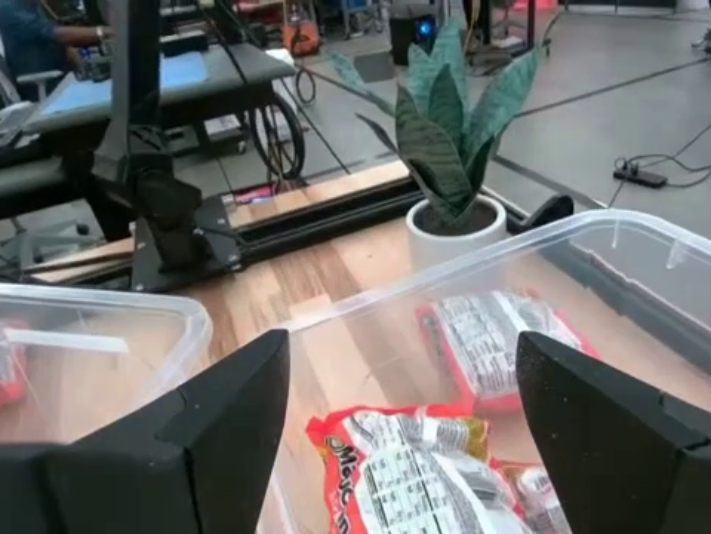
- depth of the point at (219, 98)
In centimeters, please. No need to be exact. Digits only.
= 101
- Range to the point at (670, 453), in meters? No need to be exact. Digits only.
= 0.06
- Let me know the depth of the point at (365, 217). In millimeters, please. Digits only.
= 668
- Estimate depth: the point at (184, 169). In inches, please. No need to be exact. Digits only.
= 131
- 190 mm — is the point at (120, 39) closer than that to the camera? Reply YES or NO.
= NO
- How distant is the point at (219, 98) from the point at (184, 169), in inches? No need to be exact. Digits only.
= 98
